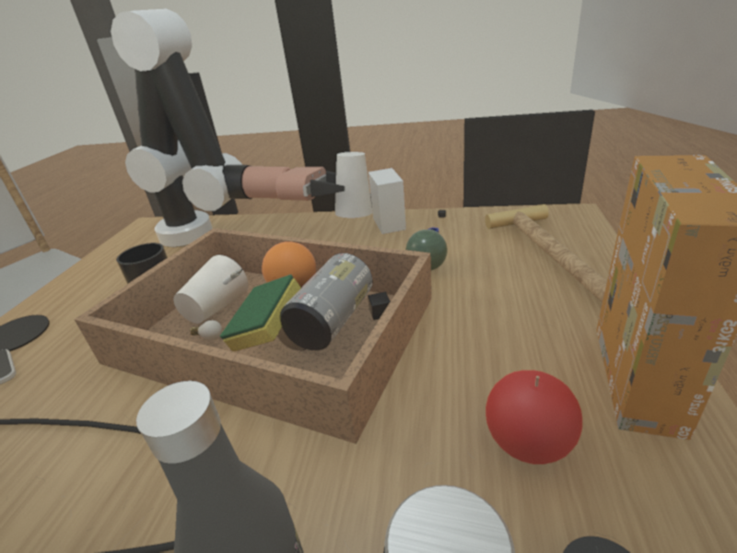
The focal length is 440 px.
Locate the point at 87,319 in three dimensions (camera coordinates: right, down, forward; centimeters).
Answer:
(-34.6, 5.3, 53.9)

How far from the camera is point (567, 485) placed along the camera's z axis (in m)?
0.376

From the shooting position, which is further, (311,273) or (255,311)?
(311,273)

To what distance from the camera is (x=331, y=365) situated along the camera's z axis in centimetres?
52.9

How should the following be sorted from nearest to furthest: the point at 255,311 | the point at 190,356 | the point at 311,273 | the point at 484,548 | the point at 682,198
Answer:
1. the point at 484,548
2. the point at 682,198
3. the point at 190,356
4. the point at 255,311
5. the point at 311,273

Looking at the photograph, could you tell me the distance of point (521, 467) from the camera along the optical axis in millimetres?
394

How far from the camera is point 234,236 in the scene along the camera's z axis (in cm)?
71.2

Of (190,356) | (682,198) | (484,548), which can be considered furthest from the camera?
(190,356)

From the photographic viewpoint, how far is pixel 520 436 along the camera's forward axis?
0.362 m

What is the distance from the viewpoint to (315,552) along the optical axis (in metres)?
0.351

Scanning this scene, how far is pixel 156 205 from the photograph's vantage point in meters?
2.540

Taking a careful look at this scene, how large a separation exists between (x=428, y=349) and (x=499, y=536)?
1.053 feet

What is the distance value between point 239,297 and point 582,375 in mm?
472

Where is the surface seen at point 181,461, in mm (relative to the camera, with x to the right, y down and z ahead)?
(-78, 77, 182)

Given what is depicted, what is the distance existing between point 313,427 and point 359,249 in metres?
0.263

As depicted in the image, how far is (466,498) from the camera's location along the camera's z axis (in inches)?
9.43

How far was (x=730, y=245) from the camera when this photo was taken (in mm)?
301

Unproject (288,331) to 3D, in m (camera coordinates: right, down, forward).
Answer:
(-0.090, 0.062, 0.493)

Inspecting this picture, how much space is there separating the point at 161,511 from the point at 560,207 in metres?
0.791

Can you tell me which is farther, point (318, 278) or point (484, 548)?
point (318, 278)

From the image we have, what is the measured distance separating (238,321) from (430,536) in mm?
358

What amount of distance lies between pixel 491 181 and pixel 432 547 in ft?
6.654
